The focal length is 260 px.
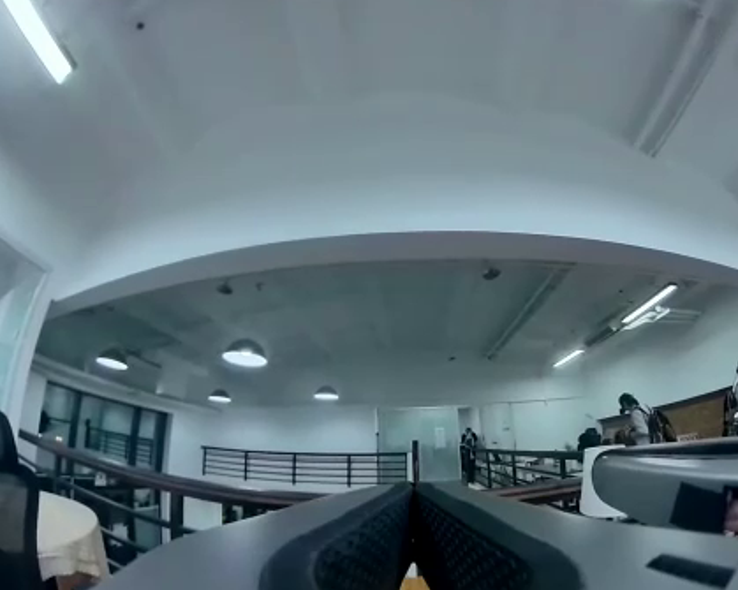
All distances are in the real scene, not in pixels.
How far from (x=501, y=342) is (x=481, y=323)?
0.982m

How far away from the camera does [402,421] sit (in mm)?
6468

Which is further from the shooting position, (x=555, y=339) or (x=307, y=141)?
(x=555, y=339)

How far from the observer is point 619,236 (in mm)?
1149

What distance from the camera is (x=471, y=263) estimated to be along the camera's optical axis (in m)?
3.421

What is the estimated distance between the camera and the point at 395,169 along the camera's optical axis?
5.320 feet

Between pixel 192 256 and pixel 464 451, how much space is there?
7.091 metres

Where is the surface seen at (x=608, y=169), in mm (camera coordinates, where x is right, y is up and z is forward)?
(1727, 1054, 1503)

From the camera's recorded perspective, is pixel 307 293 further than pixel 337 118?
Yes

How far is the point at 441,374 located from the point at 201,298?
5402 millimetres

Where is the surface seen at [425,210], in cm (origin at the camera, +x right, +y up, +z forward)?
(28.4, 44.8, 137.5)

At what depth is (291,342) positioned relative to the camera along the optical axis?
17.995ft

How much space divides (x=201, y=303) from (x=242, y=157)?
304.0 centimetres

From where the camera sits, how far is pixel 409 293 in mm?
4089

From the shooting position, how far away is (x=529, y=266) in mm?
3356

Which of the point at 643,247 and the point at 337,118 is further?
the point at 337,118

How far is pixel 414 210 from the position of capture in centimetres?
138.4
